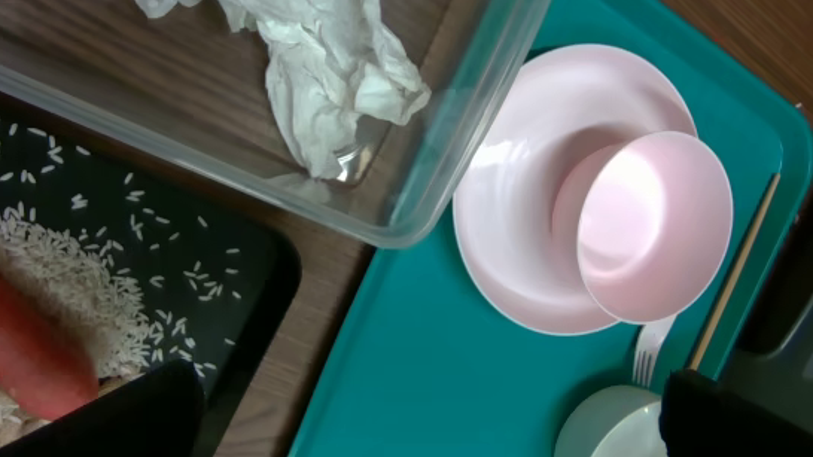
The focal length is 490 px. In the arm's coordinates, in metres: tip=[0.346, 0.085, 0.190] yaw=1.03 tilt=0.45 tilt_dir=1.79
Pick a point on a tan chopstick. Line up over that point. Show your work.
Tan chopstick: pixel (775, 182)
Where the gripper would land: (319, 223)
Error right in the picture ≈ 0.357 m
Error up in the picture ≈ 0.017 m
Picture right, in the arm's axes = (cos(yaw), sin(yaw)) = (cos(1.03), sin(1.03)) = (0.515, 0.857)
Picture up, in the arm's axes = (-sin(yaw), cos(yaw)) = (-0.857, 0.515)
Move = error right * picture right + error up * picture up = 0.357 * (0.515, 0.857) + 0.017 * (-0.857, 0.515) = (0.169, 0.315) m
Target = tip + move = (0.346, 0.085) + (0.169, 0.315) = (0.515, 0.400) m
Length of the move = sqrt(0.169^2 + 0.315^2) = 0.357 m
Lined up before moving (within 0.02 m)? 0.357 >= 0.02, so no
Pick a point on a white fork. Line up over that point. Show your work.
White fork: pixel (645, 353)
Where the gripper would land: (319, 223)
Error right in the picture ≈ 0.236 m
Error up in the picture ≈ -0.110 m
Picture right, in the arm's axes = (cos(yaw), sin(yaw)) = (cos(1.03), sin(1.03)) = (0.515, 0.857)
Picture up, in the arm's axes = (-sin(yaw), cos(yaw)) = (-0.857, 0.515)
Move = error right * picture right + error up * picture up = 0.236 * (0.515, 0.857) + (-0.110) * (-0.857, 0.515) = (0.216, 0.146) m
Target = tip + move = (0.346, 0.085) + (0.216, 0.146) = (0.562, 0.231) m
Length of the move = sqrt(0.216^2 + 0.146^2) = 0.261 m
Lined up before moving (within 0.02 m)? 0.261 >= 0.02, so no
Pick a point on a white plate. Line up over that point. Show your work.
White plate: pixel (591, 97)
Where the gripper would land: (319, 223)
Error right in the picture ≈ 0.176 m
Error up in the picture ≈ 0.076 m
Picture right, in the arm's axes = (cos(yaw), sin(yaw)) = (cos(1.03), sin(1.03)) = (0.515, 0.857)
Picture up, in the arm's axes = (-sin(yaw), cos(yaw)) = (-0.857, 0.515)
Move = error right * picture right + error up * picture up = 0.176 * (0.515, 0.857) + 0.076 * (-0.857, 0.515) = (0.026, 0.190) m
Target = tip + move = (0.346, 0.085) + (0.026, 0.190) = (0.372, 0.275) m
Length of the move = sqrt(0.026^2 + 0.190^2) = 0.192 m
Lined up before moving (within 0.02 m)? 0.192 >= 0.02, so no
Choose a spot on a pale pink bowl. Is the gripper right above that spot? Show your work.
Pale pink bowl: pixel (645, 197)
Where the gripper would land: (319, 223)
Error right in the picture ≈ 0.225 m
Error up in the picture ≈ 0.009 m
Picture right, in the arm's axes = (cos(yaw), sin(yaw)) = (cos(1.03), sin(1.03)) = (0.515, 0.857)
Picture up, in the arm's axes = (-sin(yaw), cos(yaw)) = (-0.857, 0.515)
Move = error right * picture right + error up * picture up = 0.225 * (0.515, 0.857) + 0.009 * (-0.857, 0.515) = (0.108, 0.197) m
Target = tip + move = (0.346, 0.085) + (0.108, 0.197) = (0.454, 0.282) m
Length of the move = sqrt(0.108^2 + 0.197^2) = 0.225 m
Lined up (within 0.02 m)? 0.225 >= 0.02, so no
